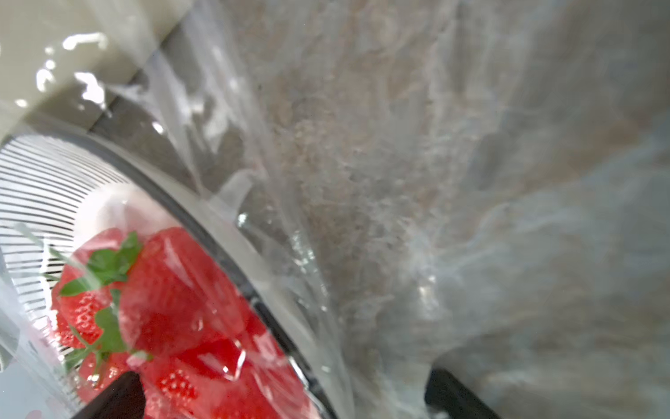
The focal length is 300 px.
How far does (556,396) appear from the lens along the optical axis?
0.293 feet

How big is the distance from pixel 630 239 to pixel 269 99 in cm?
9.1

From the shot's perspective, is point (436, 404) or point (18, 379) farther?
point (18, 379)

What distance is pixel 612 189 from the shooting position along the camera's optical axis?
0.231 ft

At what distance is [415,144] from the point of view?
8.1cm

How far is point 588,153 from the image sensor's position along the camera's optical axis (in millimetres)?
70

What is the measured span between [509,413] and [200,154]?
0.416ft

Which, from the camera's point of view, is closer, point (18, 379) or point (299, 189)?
point (299, 189)

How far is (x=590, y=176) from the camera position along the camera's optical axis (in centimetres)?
7.1

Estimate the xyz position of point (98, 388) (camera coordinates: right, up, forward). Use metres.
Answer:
(-0.102, -0.072, 0.113)

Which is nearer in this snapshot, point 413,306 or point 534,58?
point 534,58

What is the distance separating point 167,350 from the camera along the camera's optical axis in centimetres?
8.9

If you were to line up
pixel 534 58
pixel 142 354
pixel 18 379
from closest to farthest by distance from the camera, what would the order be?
1. pixel 534 58
2. pixel 142 354
3. pixel 18 379

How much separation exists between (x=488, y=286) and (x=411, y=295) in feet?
0.07

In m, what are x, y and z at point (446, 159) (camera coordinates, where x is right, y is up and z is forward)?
(0.027, 0.011, 0.079)

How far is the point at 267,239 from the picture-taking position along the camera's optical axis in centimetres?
10.8

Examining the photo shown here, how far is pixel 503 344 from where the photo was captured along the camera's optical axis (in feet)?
0.29

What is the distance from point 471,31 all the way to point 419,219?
0.04 meters

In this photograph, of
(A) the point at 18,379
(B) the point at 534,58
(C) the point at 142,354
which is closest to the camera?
(B) the point at 534,58

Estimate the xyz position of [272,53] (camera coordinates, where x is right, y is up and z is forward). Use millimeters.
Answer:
(-19, 42, 85)

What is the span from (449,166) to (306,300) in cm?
6.4

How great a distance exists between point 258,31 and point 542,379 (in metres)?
0.12

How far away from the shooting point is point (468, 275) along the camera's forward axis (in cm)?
8.7
